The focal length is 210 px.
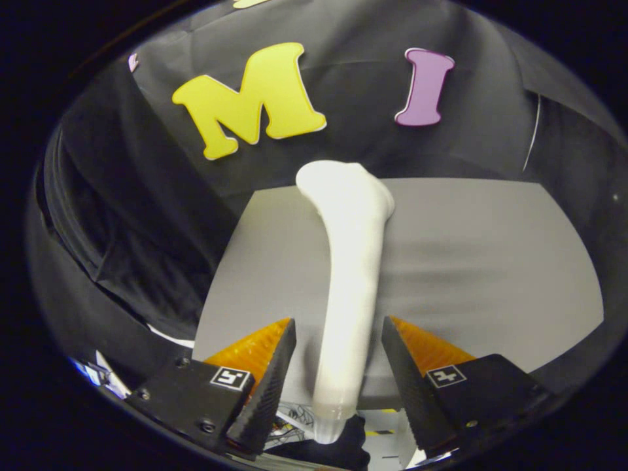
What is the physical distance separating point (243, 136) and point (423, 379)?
24.96 inches

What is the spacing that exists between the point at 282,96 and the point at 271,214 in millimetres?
369

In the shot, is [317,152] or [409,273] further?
[317,152]

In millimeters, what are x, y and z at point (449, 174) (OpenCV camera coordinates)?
(457, -250, 602)

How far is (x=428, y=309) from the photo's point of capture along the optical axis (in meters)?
0.164

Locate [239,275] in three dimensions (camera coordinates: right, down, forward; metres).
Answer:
(-0.087, 0.051, 0.231)

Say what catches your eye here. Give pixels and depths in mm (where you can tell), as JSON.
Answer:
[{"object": "white garment steamer", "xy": [351, 274]}, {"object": "grey table", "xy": [485, 261], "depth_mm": 178}]

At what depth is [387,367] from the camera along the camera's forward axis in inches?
5.32

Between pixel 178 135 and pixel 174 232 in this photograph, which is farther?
pixel 178 135

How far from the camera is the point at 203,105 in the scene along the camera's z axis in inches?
16.35

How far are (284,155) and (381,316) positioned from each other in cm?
54.6

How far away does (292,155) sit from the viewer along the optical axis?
1.872ft

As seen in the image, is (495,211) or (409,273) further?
(495,211)

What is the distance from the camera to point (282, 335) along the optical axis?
0.117 meters

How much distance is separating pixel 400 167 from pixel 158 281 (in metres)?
0.689

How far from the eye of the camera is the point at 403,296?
0.180m

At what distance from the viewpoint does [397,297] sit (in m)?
0.180

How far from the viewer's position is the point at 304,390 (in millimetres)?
133
